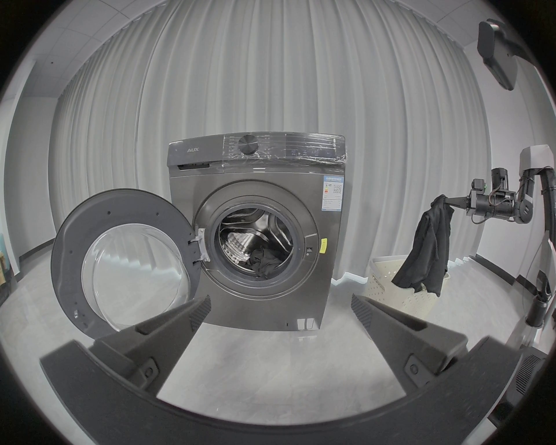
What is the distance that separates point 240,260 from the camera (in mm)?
825

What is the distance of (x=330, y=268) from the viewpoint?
1.732ft

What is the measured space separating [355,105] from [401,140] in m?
0.396

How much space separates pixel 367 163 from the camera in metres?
0.831

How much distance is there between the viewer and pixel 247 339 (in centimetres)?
59.8

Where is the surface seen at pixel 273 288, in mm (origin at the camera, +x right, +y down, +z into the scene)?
(-17, 260, 560)

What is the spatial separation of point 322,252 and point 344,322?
0.512 metres

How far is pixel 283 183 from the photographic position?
445 millimetres

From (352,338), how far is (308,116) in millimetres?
1249

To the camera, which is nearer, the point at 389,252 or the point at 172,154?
the point at 172,154

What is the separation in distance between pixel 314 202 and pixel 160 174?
99.9cm

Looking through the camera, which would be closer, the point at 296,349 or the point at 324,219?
the point at 324,219

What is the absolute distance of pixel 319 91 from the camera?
67.0cm

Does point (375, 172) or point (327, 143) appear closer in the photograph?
point (327, 143)

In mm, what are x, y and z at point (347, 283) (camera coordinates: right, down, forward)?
(516, 455, 1002)

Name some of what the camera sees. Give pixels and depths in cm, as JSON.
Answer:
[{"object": "drum", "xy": [254, 240], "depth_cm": 82.3}]

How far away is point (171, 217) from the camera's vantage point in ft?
1.261

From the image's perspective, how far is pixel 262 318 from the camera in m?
0.610
